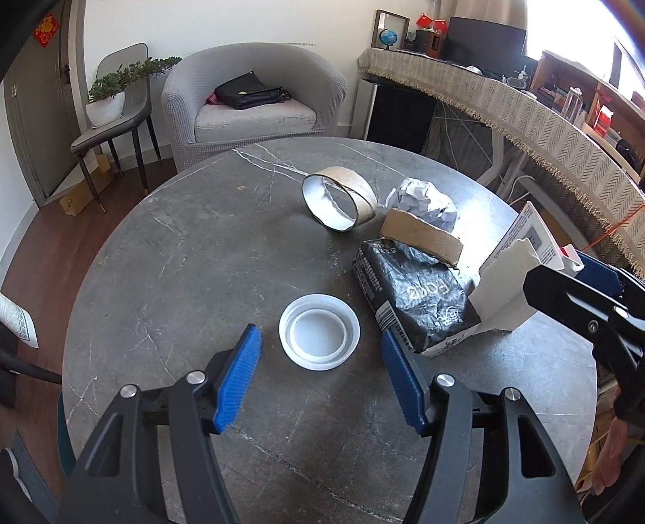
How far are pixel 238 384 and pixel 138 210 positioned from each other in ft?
0.64

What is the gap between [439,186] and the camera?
0.25 metres

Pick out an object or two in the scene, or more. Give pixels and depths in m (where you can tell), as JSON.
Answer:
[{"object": "white plastic lid", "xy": [319, 331], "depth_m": 0.126}, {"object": "round grey marble table", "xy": [182, 262], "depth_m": 0.150}, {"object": "black foil bag", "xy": [415, 298], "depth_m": 0.124}, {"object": "torn cardboard strip", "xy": [423, 239], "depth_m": 0.137}, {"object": "torn white carton", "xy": [512, 278], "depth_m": 0.100}, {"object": "cardboard tape ring", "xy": [340, 198]}]

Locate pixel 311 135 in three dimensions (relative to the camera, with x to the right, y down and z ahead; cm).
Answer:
(-3.8, -53.3, 90.7)

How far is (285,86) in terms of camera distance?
0.95 m

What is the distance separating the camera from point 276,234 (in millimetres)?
174

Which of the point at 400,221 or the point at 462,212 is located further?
the point at 462,212

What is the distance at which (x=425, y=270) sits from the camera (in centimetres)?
13.8

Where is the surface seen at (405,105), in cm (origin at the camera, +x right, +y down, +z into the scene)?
(51.3, -96.9, 119.7)

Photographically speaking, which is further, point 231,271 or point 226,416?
point 231,271

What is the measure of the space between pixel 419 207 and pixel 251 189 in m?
0.14

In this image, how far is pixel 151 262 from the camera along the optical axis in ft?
0.48

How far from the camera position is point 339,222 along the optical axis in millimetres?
184

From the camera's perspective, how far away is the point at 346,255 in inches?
6.63

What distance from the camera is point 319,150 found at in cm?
27.1

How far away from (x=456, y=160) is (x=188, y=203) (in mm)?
1553

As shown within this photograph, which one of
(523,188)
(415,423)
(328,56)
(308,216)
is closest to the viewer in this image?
(415,423)

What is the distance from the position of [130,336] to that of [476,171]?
5.101 feet
